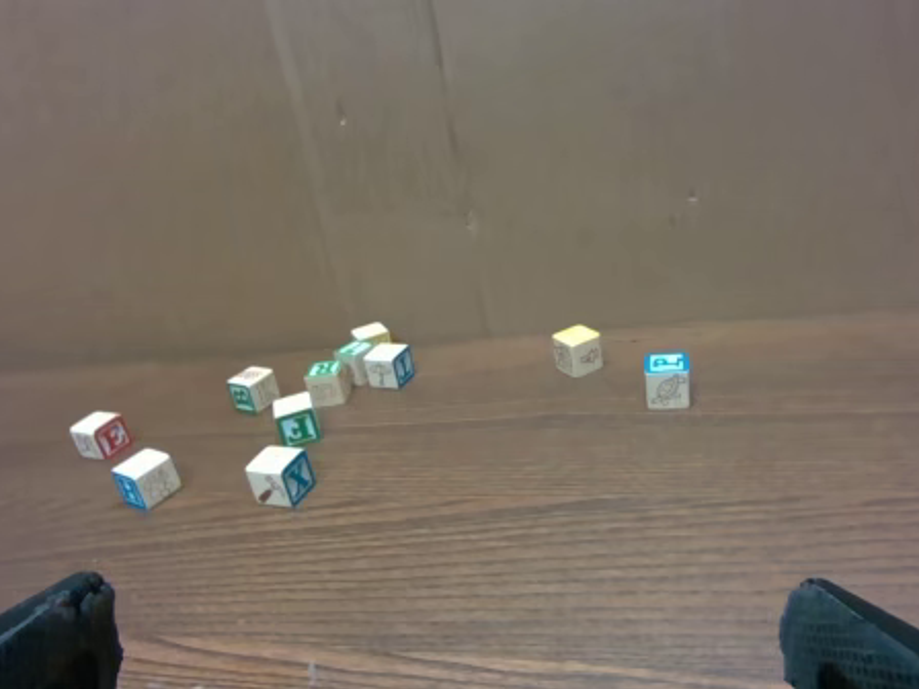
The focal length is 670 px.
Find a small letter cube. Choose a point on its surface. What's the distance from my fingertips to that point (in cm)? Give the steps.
Where the fingertips would meet: at (464, 610), depth ≈ 9.5 cm
Small letter cube: at (99, 433), depth ≈ 55.6 cm
Ahead = object depth − fingertip depth = 55.6 − 9.5 = 46.1 cm
Right of the fingertips ≈ -30.7 cm
Down from the fingertips ≈ 2.2 cm
Straight-line distance = √(ahead² + right² + down²) = √(46.1² + (-30.7)² + 2.2²) = 55.4 cm
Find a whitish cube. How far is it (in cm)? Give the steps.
Location: (146, 474)
Edges: (121, 496), (172, 461)
Apparent span = √((172 − 121)² + (496 − 461)²) = 62 px
Actual span ≈ 4.4 cm
Depth = focal length × actual span / apparent span = 670 × 4.4 / 62 = 47.5 cm
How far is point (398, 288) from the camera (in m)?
0.666
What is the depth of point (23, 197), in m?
0.744
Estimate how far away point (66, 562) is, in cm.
44.1
